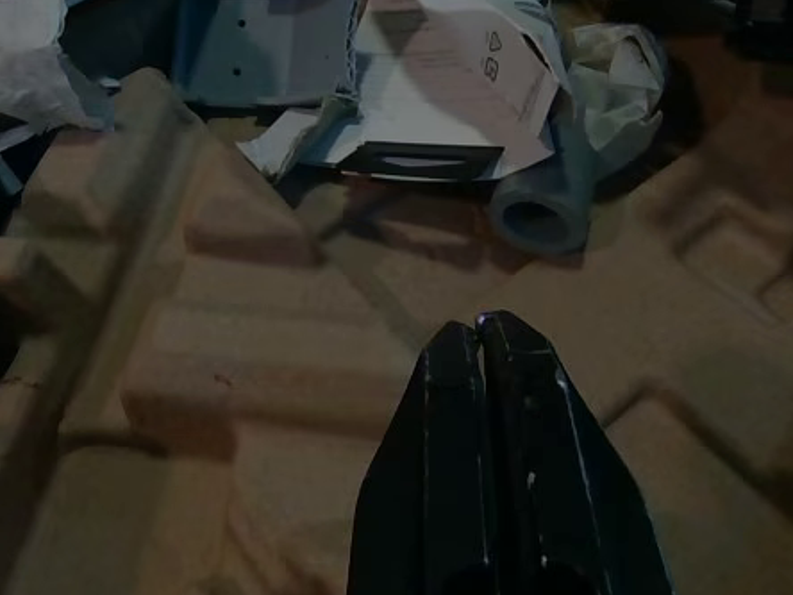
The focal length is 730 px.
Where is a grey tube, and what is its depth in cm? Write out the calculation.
Pixel: (540, 206)
Edge pixels: (516, 246), (592, 151)
Span in the image = √((592 − 516)² + (246 − 151)²) = 122 px
Real span ≈ 3.7 cm
Distance = focal length × real span ÷ span in the image = 730 × 3.7 ÷ 122 = 22.1 cm
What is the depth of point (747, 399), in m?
0.186
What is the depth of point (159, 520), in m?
0.167
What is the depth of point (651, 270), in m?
0.214
